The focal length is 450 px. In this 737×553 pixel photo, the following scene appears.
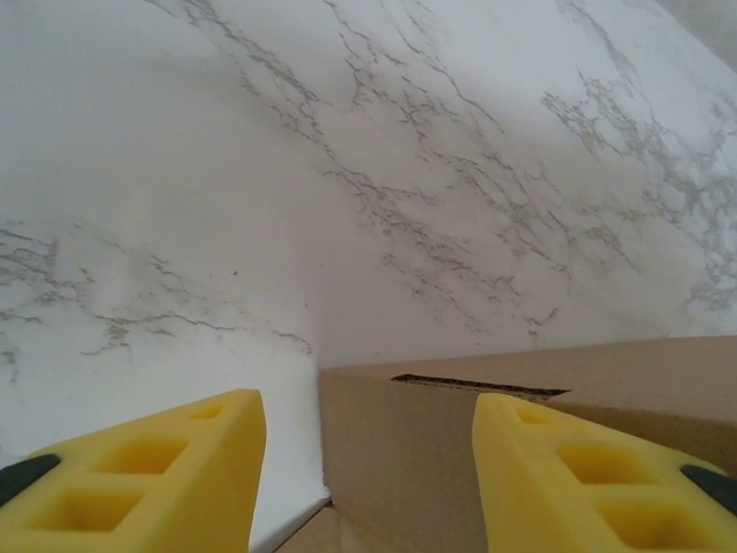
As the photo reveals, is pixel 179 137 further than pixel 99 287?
Yes

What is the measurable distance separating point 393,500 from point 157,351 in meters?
0.096

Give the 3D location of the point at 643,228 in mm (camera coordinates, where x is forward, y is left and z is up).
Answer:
(330, -204, 34)

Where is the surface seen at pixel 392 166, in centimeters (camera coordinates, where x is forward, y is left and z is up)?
(22.2, -1.2, 5.3)

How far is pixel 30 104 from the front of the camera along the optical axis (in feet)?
0.491

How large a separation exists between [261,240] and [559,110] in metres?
0.228

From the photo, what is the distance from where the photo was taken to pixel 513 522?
0.238 ft

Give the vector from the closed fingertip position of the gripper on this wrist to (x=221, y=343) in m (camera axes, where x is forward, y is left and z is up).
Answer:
(0.074, 0.055, 0.004)

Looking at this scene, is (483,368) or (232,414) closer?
(232,414)

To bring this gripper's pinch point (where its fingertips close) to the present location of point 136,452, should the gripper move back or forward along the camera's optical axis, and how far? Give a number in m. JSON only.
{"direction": "back", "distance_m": 0.024}

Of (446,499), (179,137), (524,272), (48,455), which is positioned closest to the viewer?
(48,455)

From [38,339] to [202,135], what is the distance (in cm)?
9.2

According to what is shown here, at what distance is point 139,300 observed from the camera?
0.515 feet

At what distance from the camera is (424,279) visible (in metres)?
0.221

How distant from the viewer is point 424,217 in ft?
0.745

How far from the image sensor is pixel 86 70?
0.160 metres

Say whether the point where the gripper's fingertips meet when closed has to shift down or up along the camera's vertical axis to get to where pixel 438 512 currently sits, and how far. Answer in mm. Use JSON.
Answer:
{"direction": "down", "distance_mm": 41}

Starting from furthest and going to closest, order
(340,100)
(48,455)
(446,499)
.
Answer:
1. (340,100)
2. (446,499)
3. (48,455)

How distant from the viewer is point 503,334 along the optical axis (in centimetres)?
24.2

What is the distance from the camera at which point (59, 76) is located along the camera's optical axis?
15.5 cm

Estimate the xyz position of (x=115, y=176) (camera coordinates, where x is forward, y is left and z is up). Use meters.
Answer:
(0.159, 0.089, 0.035)

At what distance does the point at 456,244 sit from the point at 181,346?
0.142 m

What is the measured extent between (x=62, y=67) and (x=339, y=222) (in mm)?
116

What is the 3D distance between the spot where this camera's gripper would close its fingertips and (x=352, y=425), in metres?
0.075

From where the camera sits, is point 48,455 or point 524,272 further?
point 524,272

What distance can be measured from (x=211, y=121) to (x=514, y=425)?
16.1cm

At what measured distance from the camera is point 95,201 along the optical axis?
15.5cm
